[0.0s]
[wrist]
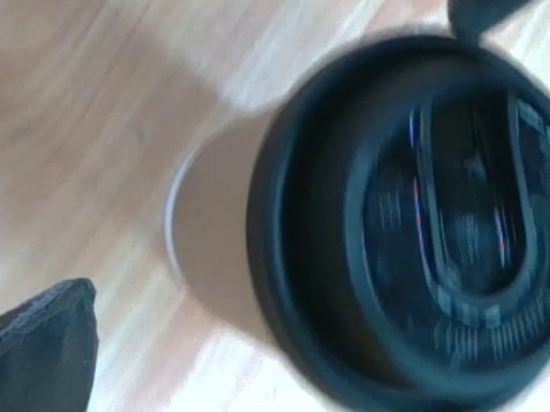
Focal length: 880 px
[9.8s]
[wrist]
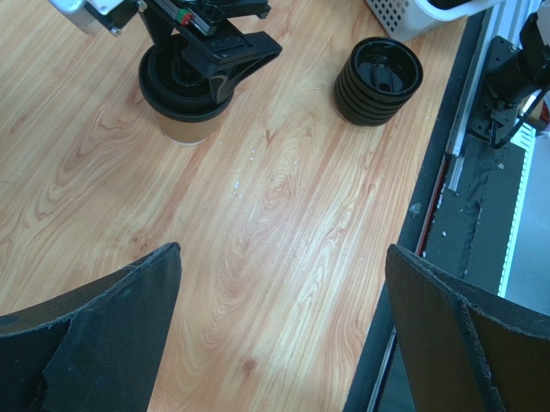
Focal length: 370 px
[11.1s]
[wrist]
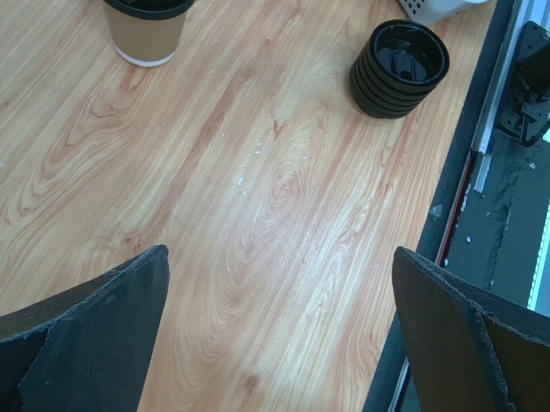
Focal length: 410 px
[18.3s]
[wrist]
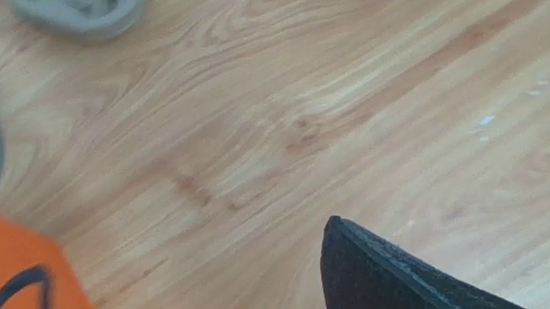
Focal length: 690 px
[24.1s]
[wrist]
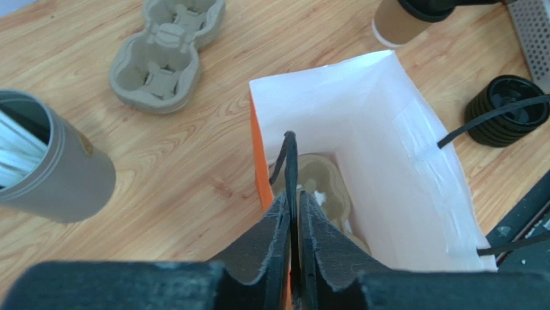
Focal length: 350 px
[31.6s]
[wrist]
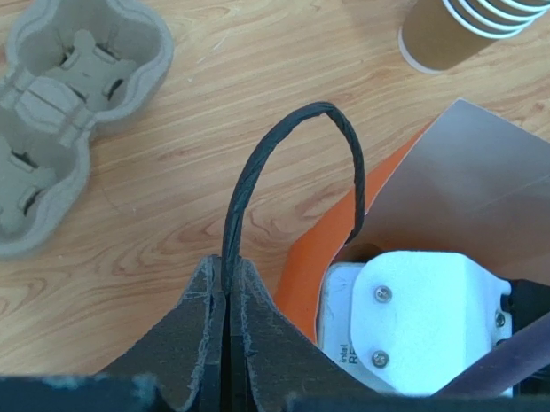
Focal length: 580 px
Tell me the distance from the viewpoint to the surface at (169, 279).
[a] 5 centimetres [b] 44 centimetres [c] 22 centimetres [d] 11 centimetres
b
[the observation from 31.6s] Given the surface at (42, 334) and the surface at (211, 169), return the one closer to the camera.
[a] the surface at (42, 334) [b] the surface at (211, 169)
a
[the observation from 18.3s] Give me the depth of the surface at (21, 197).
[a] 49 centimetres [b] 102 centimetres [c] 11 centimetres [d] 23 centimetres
a
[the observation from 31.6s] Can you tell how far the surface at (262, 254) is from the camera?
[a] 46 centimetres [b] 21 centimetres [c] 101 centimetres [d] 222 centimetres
a
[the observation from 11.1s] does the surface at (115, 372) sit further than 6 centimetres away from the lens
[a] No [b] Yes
b
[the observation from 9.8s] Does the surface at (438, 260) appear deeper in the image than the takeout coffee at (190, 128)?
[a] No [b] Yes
b
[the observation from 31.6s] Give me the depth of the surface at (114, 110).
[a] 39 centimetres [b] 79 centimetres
a
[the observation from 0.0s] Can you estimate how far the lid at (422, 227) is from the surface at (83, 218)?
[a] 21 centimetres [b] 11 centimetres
b
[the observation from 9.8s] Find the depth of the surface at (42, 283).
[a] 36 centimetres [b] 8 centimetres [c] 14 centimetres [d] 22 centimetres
a
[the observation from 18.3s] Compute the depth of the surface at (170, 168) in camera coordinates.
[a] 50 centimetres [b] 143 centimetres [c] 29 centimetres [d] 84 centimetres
a
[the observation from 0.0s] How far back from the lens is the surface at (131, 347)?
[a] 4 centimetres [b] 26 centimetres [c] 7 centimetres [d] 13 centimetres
b
